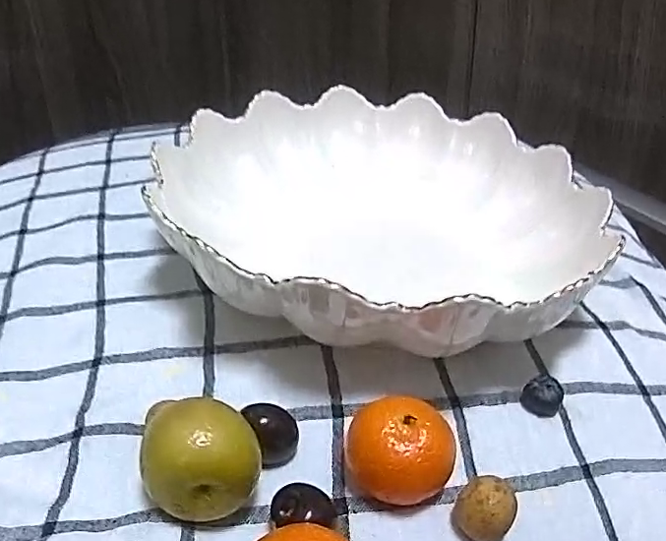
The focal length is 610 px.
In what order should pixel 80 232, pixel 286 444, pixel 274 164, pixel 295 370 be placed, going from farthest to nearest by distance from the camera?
pixel 274 164 → pixel 80 232 → pixel 295 370 → pixel 286 444

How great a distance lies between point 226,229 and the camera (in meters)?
0.391

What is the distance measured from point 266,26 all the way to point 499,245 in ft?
1.926

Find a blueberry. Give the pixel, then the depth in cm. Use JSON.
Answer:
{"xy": [542, 394], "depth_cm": 28.8}

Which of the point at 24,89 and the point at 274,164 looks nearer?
the point at 274,164

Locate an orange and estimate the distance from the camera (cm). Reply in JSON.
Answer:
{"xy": [399, 449], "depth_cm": 22.6}

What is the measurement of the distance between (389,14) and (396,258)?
1.582 feet

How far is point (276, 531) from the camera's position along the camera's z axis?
185 mm

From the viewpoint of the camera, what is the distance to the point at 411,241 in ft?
1.350

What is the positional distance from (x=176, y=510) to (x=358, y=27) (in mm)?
712

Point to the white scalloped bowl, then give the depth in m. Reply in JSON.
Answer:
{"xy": [380, 230], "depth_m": 0.420}

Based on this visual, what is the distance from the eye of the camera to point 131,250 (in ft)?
1.274

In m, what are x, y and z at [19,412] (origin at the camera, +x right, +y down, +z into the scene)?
(-0.153, 0.066, 0.261)

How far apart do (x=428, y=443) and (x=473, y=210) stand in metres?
0.247

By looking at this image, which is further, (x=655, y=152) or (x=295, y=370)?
(x=655, y=152)

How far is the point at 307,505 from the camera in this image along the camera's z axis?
21.2 centimetres

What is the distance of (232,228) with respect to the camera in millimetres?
395

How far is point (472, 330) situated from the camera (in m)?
0.266

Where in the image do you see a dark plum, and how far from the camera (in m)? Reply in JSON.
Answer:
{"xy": [272, 434], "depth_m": 0.245}

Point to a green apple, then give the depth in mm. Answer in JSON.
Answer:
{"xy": [200, 458], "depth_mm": 205}

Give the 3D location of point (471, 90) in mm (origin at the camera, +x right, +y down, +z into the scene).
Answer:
(183, -233, 738)

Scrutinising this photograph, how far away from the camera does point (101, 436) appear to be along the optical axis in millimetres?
252
